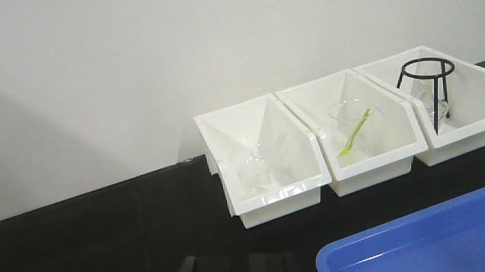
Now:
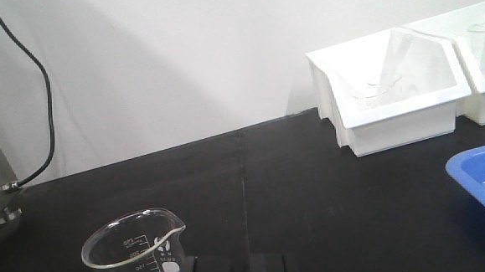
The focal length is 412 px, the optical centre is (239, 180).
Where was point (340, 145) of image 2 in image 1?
[231, 214]
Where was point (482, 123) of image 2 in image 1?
[340, 195]
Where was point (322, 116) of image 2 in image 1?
[212, 172]
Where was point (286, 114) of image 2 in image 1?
[178, 161]
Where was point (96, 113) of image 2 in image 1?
out of view
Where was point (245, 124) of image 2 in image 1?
[139, 172]
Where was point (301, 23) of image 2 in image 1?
[188, 83]
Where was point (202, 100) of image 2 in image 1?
[93, 154]
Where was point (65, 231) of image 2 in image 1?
out of view
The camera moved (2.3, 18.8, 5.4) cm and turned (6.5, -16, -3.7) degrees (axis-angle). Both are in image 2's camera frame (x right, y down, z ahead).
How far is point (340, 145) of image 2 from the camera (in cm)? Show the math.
Match in image 1: (231, 214)
Lens distortion: small
With the camera's turn undone = (231, 214) rotated by (-6.5, 16, 3.7) degrees = (345, 267)
Disparity in y = 267 - 145 = 122 px
Pixels from centre = 267 - 180 = 87 px
Depth = (focal length * move down - pixels from centre * move ahead) / disparity = (412 * 18.8 - 87 * 5.4) / 122 = (7745.6 - 469.8) / 122 = 7275.8 / 122 = 59.6 cm
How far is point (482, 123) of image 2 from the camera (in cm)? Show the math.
Match in image 1: (340, 195)
Lens distortion: small
With the camera's turn undone = (340, 195) rotated by (-6.5, 16, 3.7) degrees = (474, 259)
Disparity in y = 259 - 123 = 136 px
Pixels from centre = 259 - 180 = 79 px
Depth = (focal length * move down - pixels from centre * move ahead) / disparity = (412 * 18.8 - 79 * 5.4) / 136 = (7745.6 - 426.6) / 136 = 7319 / 136 = 53.8 cm
